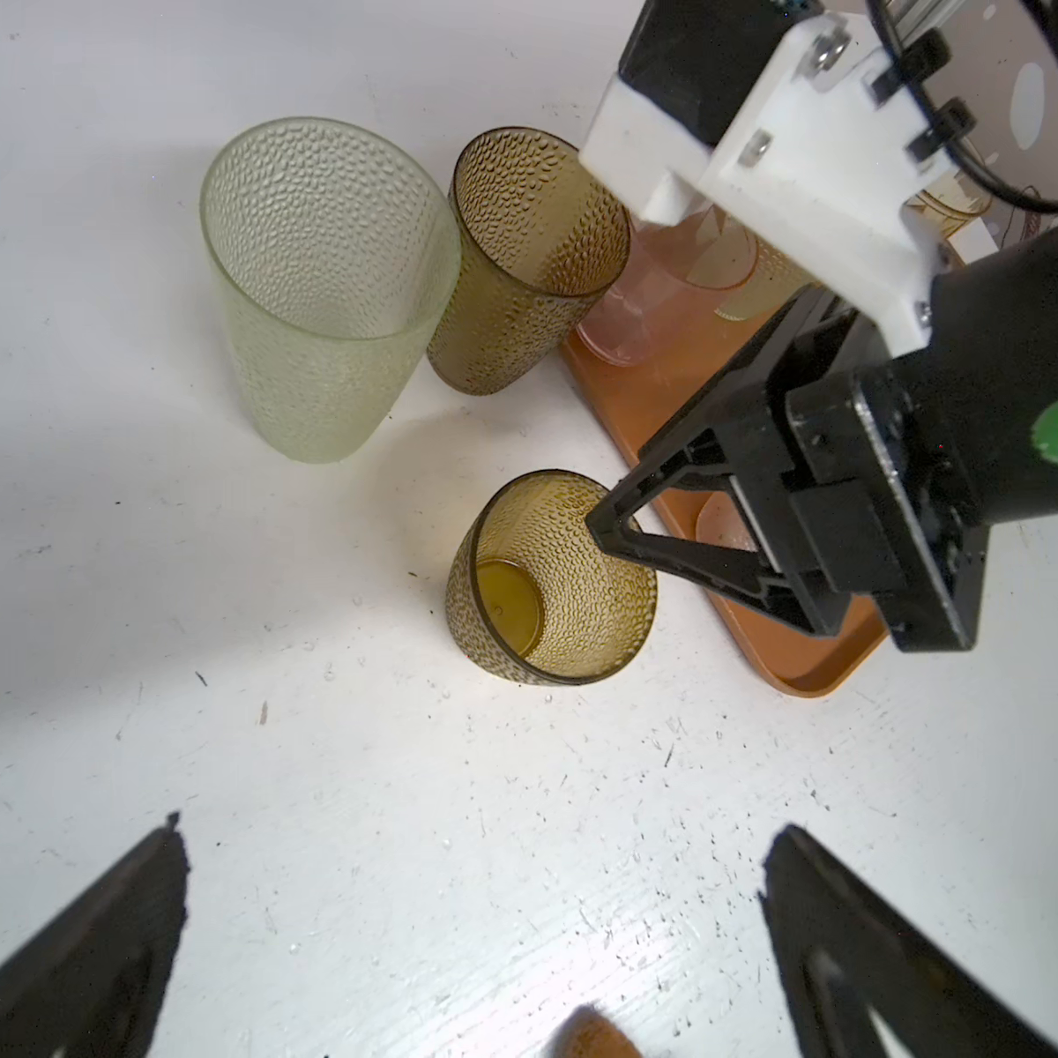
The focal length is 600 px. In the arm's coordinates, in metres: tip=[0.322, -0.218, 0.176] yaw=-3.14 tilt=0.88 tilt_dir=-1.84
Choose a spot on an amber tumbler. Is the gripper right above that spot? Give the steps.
Amber tumbler: pixel (550, 607)
Spot straight below the gripper: (342, 801)
Error right in the image ~ 0.091 m
Error up in the image ~ 0.078 m
Image right, in the arm's axes = (cos(yaw), sin(yaw)) = (cos(-3.14), sin(-3.14)) = (-1.000, -0.002)
Image up, in the arm's axes = (-sin(yaw), cos(yaw)) = (0.002, -1.000)
Move = error right * image right + error up * image up = 0.091 * (-1.000, -0.002) + 0.078 * (0.002, -1.000) = (-0.091, -0.078) m
New position = tip + move = (0.322, -0.218) + (-0.091, -0.078) = (0.231, -0.296) m
Length of the move = sqrt((-0.091)**2 + (-0.078)**2) = 0.120 m
Lined up (within 0.02 m)? 0.120 >= 0.02, so no
